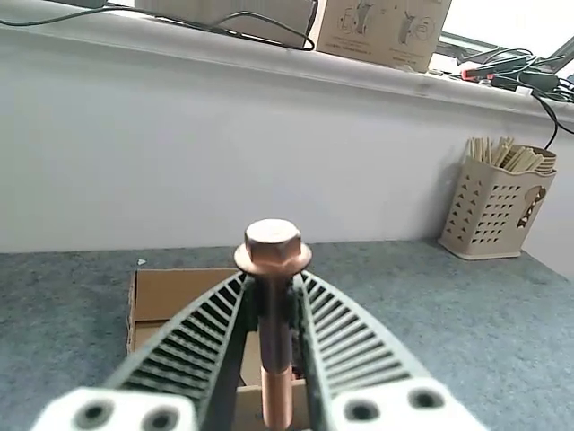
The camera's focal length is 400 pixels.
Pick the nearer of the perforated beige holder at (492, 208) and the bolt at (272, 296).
The bolt, by the look of it.
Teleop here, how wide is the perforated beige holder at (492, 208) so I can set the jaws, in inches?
That'd be about 6.0 in.
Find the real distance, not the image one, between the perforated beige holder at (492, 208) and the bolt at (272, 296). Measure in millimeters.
Estimated: 637 mm.
